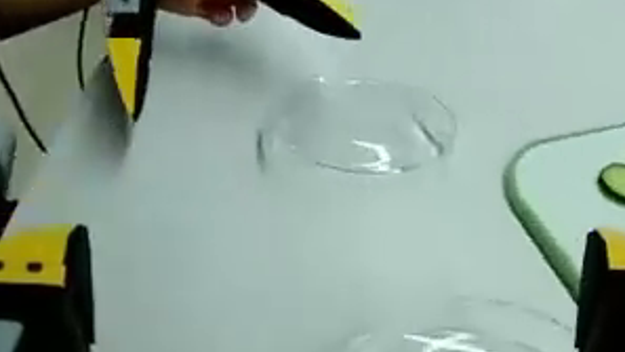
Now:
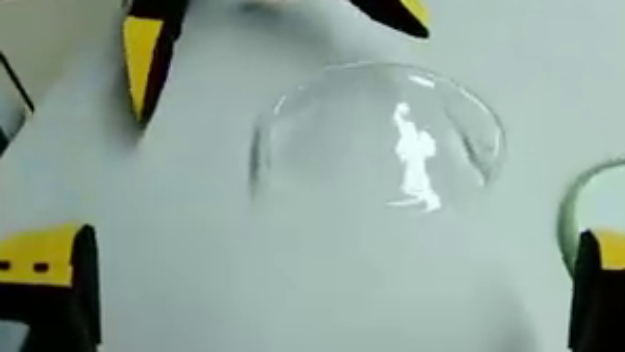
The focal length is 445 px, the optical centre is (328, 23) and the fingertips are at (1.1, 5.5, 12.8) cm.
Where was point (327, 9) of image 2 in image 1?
[276, 31]
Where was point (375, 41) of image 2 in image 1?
[324, 56]
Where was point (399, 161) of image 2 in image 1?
[367, 144]
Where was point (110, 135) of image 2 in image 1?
[97, 156]
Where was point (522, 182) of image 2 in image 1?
[472, 156]
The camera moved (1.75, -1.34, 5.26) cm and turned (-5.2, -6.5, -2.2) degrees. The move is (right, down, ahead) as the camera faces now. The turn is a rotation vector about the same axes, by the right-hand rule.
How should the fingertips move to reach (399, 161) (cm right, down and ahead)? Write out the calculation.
Same point in image 1: (367, 144)
Lens distortion: small
Without the rotation = (367, 144) rotated by (5.2, 6.5, 2.2) degrees = (413, 105)
Parallax in y = 105 − 161 = -56 px
Pixels from centre = 105 − 23 = 82 px
Depth = (focal length × move down − pixels from centre × move ahead) ÷ parallax = (445 × (-1.34) − 82 × 5.26) ÷ (-56) = (-596.3 − 431.32) ÷ (-56) = -1027.62 ÷ (-56) = 18.4 cm
Right of the camera ≈ 3.1 cm
Down from the camera ≈ 5.9 cm
Offset = (right, down, depth) − fingertips = (3.1, 5.9, 18.4) − (1.1, 5.5, 12.8) = (2.0, 0.4, 5.6) cm
Would the fingertips close on that exact spot? no
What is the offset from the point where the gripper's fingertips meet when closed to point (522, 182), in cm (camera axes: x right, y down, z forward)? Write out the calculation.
Same point in image 1: (472, 156)
Lens distortion: too large to triangulate
Depth ≈ 17.4 cm
Right of the camera ≈ 8.6 cm
Down from the camera ≈ 7.0 cm
Offset = (right, down, depth) − fingertips = (8.6, 7.0, 17.4) − (1.1, 5.5, 12.8) = (7.5, 1.5, 4.6) cm
Would the fingertips close on that exact spot? no
